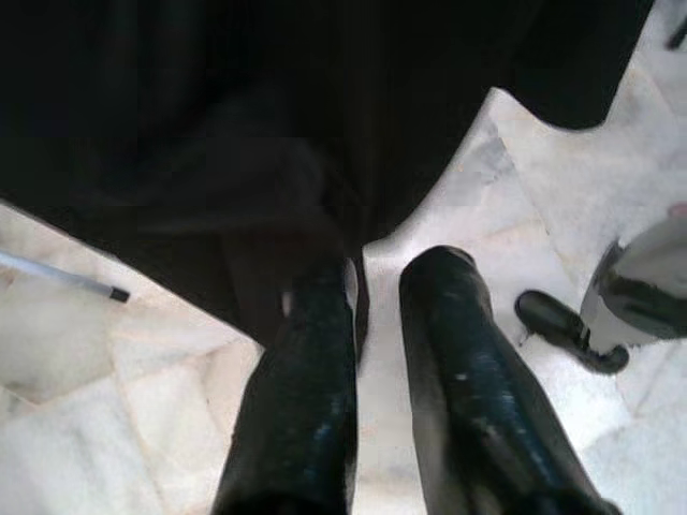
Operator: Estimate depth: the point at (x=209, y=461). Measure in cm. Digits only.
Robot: 75.7
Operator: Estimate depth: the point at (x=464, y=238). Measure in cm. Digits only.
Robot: 80.4
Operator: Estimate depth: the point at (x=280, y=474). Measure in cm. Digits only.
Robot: 8.0
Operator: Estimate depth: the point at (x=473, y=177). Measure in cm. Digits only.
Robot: 83.0
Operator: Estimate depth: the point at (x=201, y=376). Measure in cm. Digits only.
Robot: 79.6
